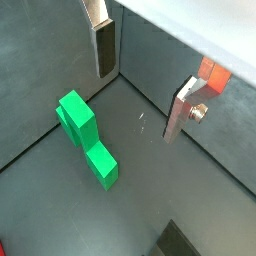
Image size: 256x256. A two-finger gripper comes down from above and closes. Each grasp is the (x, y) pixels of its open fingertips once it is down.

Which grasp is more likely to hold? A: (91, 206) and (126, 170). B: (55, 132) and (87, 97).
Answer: B

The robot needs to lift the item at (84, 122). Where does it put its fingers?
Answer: [[58, 129], [104, 119]]

